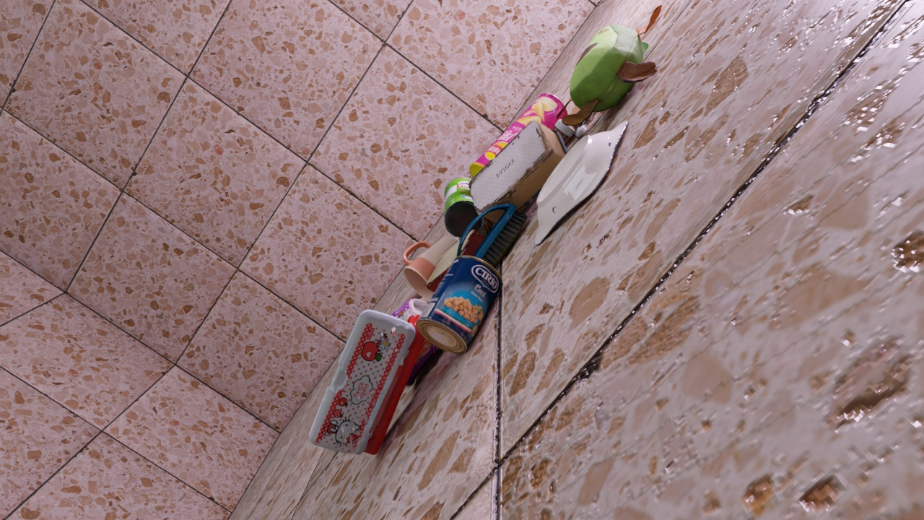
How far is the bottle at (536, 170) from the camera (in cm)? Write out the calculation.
Edges: (558, 134), (517, 207)
Physical size across the view ≈ 14.4 cm
Size in pixels = √((558 − 517)² + (207 − 134)²) = 84 px
Focal length ≈ 660 px
Depth = focal length × physical size ÷ size in pixels = 660 × 14.4 ÷ 84 = 113.1 cm
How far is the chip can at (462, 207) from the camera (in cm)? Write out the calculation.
Edges: (459, 177), (460, 237)
Physical size across the view ≈ 11.3 cm
Size in pixels = √((460 − 459)² + (237 − 177)²) = 60 px
Depth = focal length × physical size ÷ size in pixels = 660 × 11.3 ÷ 60 = 124.3 cm
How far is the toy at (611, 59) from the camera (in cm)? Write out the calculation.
Edges: (660, 6), (562, 123)
Physical size across the view ≈ 23.2 cm
Size in pixels = √((660 − 562)² + (123 − 6)²) = 153 px
Depth = focal length × physical size ÷ size in pixels = 660 × 23.2 ÷ 153 = 100.1 cm
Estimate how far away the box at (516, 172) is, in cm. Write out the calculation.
Edges: (476, 210), (556, 133)
Physical size across the view ≈ 17.8 cm
Size in pixels = √((556 − 476)² + (210 − 133)²) = 111 px
Depth = focal length × physical size ÷ size in pixels = 660 × 17.8 ÷ 111 = 105.8 cm
